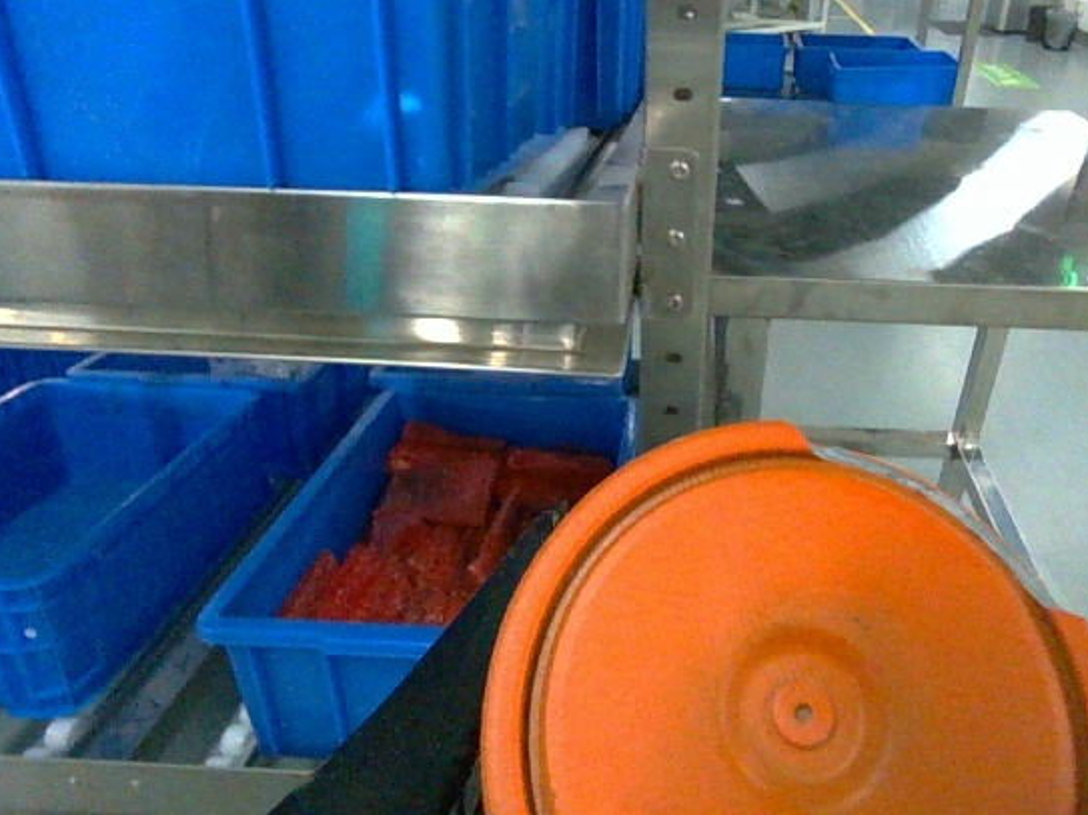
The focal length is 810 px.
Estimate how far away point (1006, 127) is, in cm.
109.4
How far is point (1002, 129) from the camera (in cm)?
109.4
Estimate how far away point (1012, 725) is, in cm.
6.9
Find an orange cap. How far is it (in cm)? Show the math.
Pixel: (804, 647)
Opposite edges: (505, 617), (1082, 617)
Span in the image = 1082 - 505 = 577 px
Actual span: about 4.9 cm
Depth = focal length * actual span / span in the image = 810 * 4.9 / 577 = 6.9 cm
